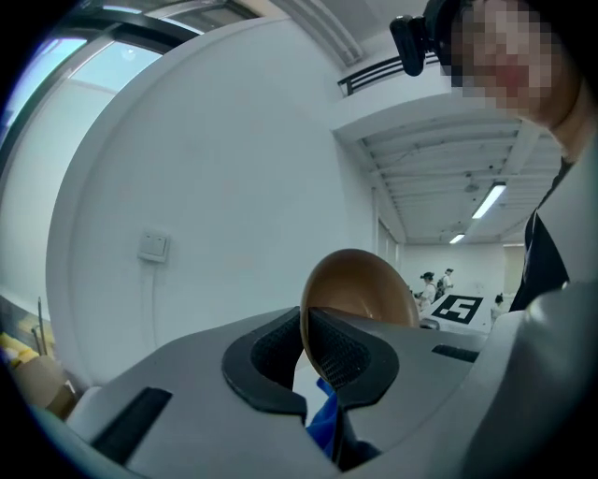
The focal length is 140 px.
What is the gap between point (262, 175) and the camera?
1.891 feet

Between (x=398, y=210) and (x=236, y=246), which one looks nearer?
(x=236, y=246)

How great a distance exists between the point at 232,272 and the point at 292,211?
1.323 feet

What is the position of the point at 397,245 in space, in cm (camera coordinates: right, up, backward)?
(308.7, -24.5, -404.7)

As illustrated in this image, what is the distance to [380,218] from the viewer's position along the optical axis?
2551 millimetres

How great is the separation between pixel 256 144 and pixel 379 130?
1.061 m

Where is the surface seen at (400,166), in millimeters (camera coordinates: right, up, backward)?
(1293, 947, -1514)

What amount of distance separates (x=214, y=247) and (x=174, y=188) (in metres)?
0.235

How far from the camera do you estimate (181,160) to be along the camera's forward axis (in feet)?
1.137

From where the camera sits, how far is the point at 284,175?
2.197 feet

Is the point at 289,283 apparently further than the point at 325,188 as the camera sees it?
No

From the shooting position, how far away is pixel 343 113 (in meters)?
0.984

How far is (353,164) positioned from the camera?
1.349 m

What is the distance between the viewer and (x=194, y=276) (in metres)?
0.384

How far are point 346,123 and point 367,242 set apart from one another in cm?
123.4

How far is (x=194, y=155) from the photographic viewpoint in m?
0.377

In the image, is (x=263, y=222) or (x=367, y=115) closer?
(x=263, y=222)

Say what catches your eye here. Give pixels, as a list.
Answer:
- bowl (363, 285)
- cloth (324, 421)
